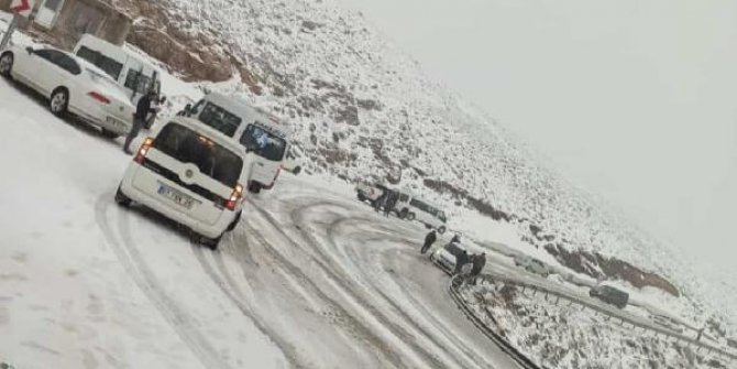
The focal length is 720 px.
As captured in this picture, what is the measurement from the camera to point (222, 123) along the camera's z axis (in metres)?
20.0

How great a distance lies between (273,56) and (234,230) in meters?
46.1

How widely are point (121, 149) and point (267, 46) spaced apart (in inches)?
1751

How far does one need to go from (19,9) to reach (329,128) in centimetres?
3632

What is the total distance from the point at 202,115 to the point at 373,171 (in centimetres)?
3003

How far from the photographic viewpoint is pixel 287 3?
78000 millimetres

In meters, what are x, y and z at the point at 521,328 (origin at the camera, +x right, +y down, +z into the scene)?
(6.12, 5.75, 28.86)

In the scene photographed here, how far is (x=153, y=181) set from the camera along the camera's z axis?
10.6 m

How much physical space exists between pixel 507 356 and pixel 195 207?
850 centimetres

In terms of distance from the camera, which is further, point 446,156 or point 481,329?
point 446,156

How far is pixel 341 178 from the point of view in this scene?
42.6 meters

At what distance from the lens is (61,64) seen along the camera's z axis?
16.4 m

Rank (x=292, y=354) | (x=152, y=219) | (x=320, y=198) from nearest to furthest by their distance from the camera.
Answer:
(x=292, y=354), (x=152, y=219), (x=320, y=198)

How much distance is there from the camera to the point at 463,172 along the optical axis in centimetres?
6781

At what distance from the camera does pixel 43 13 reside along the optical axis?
16.7 meters

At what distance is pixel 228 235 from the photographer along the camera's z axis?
42.4ft

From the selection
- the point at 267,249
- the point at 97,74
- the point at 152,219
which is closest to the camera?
the point at 152,219

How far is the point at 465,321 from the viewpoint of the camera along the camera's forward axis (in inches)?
736

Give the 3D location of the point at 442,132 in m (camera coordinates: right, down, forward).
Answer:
(7.84, -5.46, 76.44)

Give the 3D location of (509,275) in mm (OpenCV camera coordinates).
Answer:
(7107, 4590, 36375)

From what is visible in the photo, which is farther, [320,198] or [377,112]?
[377,112]

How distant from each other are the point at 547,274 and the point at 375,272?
1164 inches
